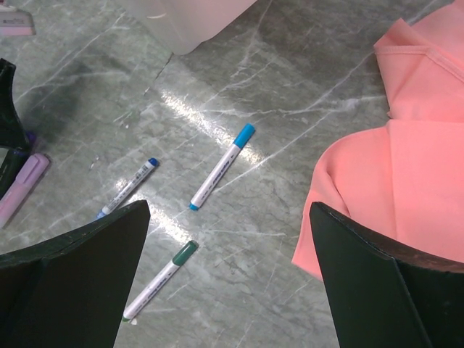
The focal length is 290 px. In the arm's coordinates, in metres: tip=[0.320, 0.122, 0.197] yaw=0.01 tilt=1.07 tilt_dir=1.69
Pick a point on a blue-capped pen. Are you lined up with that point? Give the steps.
Blue-capped pen: pixel (247, 132)
Spot straight below the gripper: (265, 217)
Error right in the picture: about -0.019 m
Error up in the picture: about 0.100 m
Picture right, in the arm's axes = (cos(yaw), sin(yaw)) = (cos(0.01), sin(0.01)) = (1.000, 0.010)
Picture up, in the arm's axes = (-sin(yaw), cos(yaw)) = (-0.010, 1.000)
Move = error right * picture right + error up * picture up = -0.019 * (1.000, 0.010) + 0.100 * (-0.010, 1.000) = (-0.020, 0.100) m
Target = tip + move = (0.320, 0.122) + (-0.020, 0.100) = (0.300, 0.222) m
Length of the move = sqrt((-0.020)^2 + 0.100^2) = 0.102 m
Lined up (within 0.02 m)? 0.102 >= 0.02, so no
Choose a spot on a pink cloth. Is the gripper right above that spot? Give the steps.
Pink cloth: pixel (392, 177)
Spot straight below the gripper: (265, 217)
Error right in the picture: about 0.125 m
Error up in the picture: about 0.035 m
Picture right, in the arm's axes = (cos(yaw), sin(yaw)) = (cos(0.01), sin(0.01)) = (1.000, 0.010)
Picture up, in the arm's axes = (-sin(yaw), cos(yaw)) = (-0.010, 1.000)
Move = error right * picture right + error up * picture up = 0.125 * (1.000, 0.010) + 0.035 * (-0.010, 1.000) = (0.125, 0.036) m
Target = tip + move = (0.320, 0.122) + (0.125, 0.036) = (0.445, 0.158) m
Length of the move = sqrt(0.125^2 + 0.036^2) = 0.130 m
Lined up (within 0.02 m)? 0.130 >= 0.02, so no
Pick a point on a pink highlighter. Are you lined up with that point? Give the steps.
Pink highlighter: pixel (34, 167)
Spot straight below the gripper: (265, 217)
Error right in the picture: about -0.310 m
Error up in the picture: about 0.067 m
Picture right, in the arm's axes = (cos(yaw), sin(yaw)) = (cos(0.01), sin(0.01)) = (1.000, 0.010)
Picture up, in the arm's axes = (-sin(yaw), cos(yaw)) = (-0.010, 1.000)
Move = error right * picture right + error up * picture up = -0.310 * (1.000, 0.010) + 0.067 * (-0.010, 1.000) = (-0.311, 0.064) m
Target = tip + move = (0.320, 0.122) + (-0.311, 0.064) = (0.009, 0.186) m
Length of the move = sqrt((-0.311)^2 + 0.064^2) = 0.318 m
Lined up (within 0.02 m)? 0.318 >= 0.02, so no
